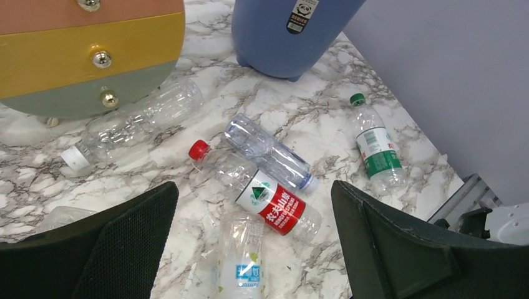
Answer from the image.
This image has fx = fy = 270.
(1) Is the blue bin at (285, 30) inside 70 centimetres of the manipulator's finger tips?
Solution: yes
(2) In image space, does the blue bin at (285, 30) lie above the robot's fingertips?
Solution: yes
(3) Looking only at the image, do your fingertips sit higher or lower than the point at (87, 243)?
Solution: higher
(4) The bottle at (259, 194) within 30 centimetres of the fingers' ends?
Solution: yes
